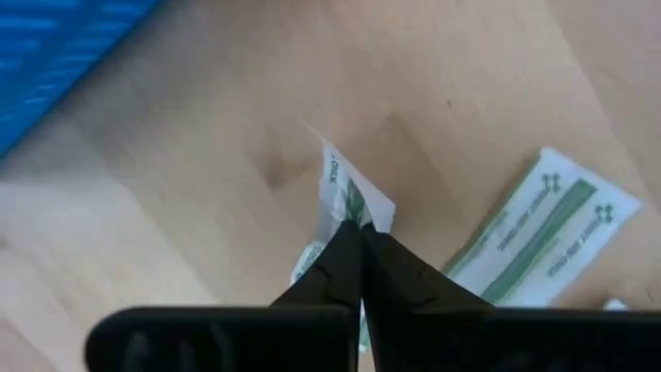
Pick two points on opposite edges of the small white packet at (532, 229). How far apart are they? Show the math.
True size ≈ 3.3 cm
Opposite edges: (503, 205), (581, 270)
Size in pixels = √((581 − 503)² + (270 − 205)²) = 102 px
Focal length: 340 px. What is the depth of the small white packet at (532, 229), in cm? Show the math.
Distance = focal length × true size ÷ size in pixels = 340 × 3.3 ÷ 102 = 11.0 cm
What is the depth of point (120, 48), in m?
0.109
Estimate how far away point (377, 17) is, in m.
0.095
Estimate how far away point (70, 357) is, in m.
0.149
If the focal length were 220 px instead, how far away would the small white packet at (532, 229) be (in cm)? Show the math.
Distance = focal length × true size ÷ size in pixels = 220 × 3.3 ÷ 102 = 7.1 cm
